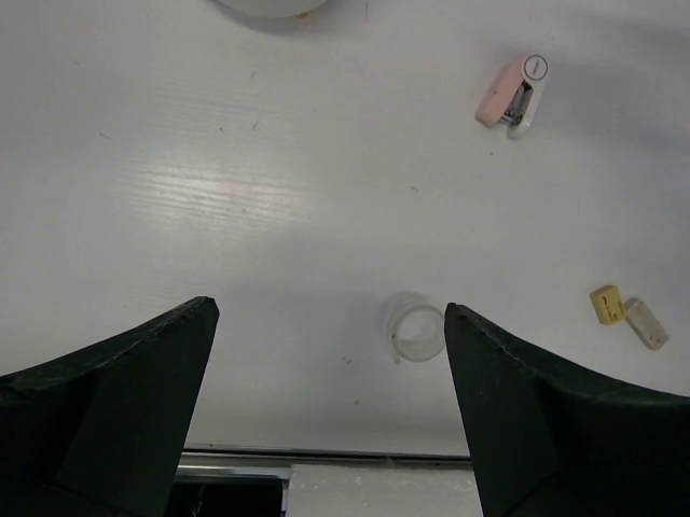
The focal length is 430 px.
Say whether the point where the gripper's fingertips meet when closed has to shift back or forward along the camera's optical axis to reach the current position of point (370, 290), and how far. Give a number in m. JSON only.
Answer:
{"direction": "forward", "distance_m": 0.219}

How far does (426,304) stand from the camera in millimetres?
373

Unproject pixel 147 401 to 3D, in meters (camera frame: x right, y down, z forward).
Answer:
(-0.048, 0.033, 0.101)

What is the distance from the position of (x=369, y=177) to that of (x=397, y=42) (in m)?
0.12

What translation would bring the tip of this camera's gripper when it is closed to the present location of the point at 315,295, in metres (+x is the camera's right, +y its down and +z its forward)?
(-0.019, 0.012, 0.212)

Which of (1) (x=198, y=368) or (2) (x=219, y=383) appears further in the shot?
(2) (x=219, y=383)

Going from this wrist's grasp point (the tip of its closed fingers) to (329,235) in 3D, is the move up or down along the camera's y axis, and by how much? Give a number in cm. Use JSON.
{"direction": "up", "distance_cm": 4.0}

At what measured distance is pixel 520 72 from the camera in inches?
13.73

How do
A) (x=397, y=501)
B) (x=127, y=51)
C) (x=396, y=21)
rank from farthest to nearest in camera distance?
(x=397, y=501)
(x=396, y=21)
(x=127, y=51)

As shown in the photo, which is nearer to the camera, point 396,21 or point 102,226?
point 102,226

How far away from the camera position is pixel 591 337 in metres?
0.40

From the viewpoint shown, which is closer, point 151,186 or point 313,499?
point 151,186

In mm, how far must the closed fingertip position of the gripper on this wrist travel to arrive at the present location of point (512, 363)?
73

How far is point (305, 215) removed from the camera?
14.00 inches

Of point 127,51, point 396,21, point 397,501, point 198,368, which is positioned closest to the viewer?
point 198,368

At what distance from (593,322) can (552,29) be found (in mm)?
273

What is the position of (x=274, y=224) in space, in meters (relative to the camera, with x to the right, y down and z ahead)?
(-0.059, -0.031, 0.352)

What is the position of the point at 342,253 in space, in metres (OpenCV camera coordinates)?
(-0.002, -0.007, 0.363)

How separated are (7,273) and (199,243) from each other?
0.15m

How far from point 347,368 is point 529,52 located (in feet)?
1.06

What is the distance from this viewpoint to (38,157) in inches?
12.67

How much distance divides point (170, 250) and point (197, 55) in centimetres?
15.7

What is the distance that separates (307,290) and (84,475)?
284 millimetres

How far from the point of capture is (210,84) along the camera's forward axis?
1.104 ft

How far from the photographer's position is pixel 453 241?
1.235ft

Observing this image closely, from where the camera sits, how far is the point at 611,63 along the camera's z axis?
1.265 ft

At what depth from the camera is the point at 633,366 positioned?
41.3 centimetres
